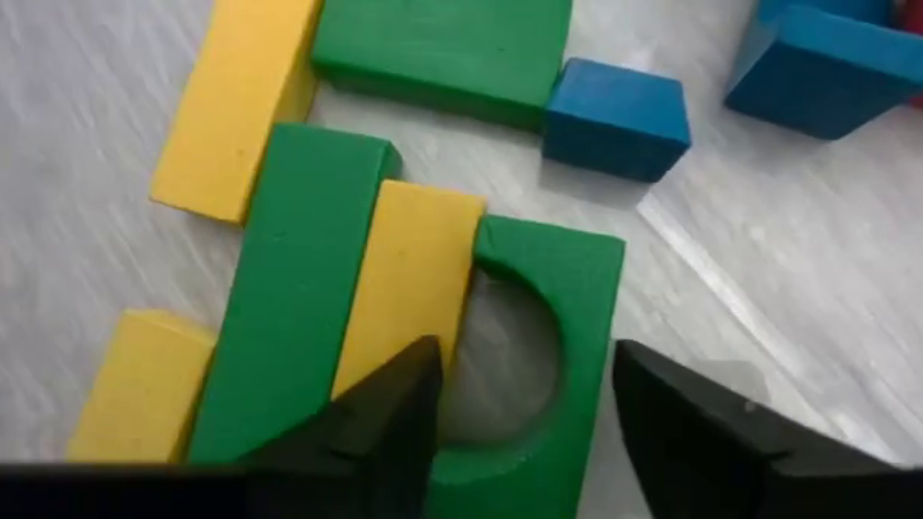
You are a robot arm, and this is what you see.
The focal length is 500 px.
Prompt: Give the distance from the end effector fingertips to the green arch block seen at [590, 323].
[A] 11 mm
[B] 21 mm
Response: B

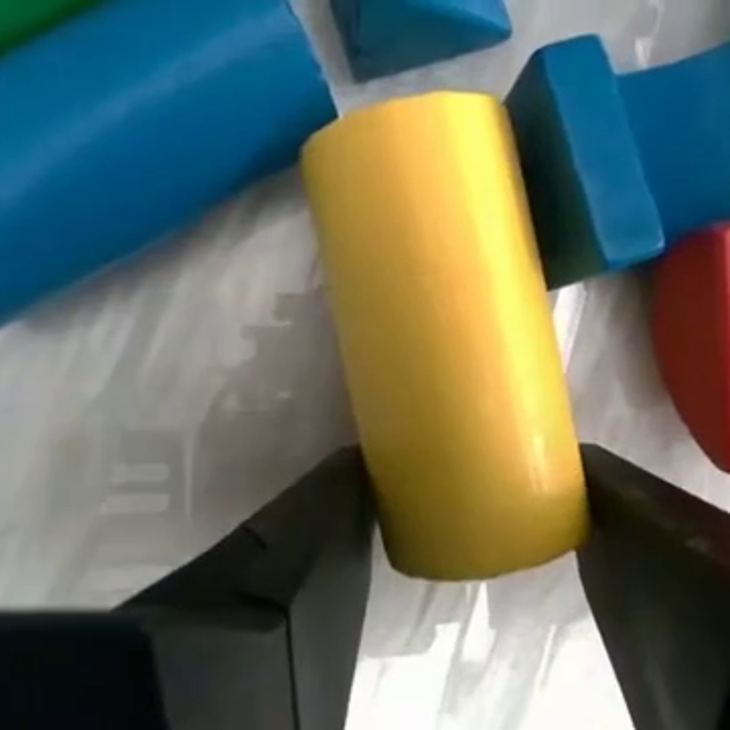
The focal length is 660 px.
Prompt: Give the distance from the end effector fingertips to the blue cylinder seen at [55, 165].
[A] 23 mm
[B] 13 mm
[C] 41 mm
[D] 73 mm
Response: D

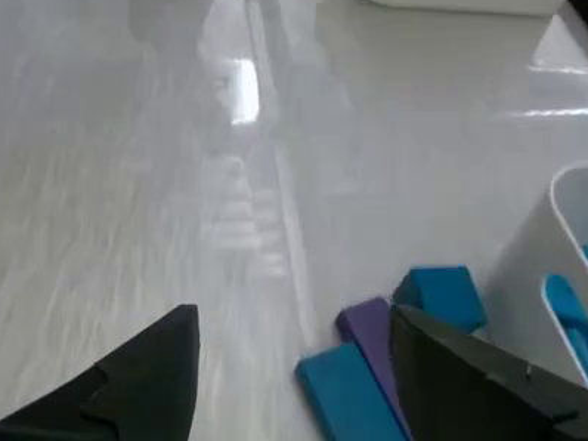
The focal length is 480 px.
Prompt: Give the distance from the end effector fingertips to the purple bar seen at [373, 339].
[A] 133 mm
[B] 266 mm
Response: A

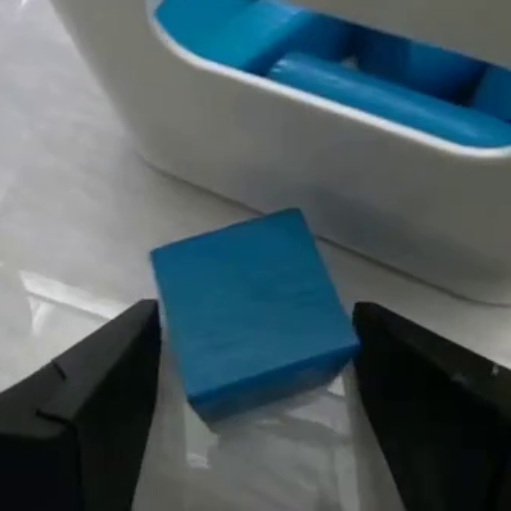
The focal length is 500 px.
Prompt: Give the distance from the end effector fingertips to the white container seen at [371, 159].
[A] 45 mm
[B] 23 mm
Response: A

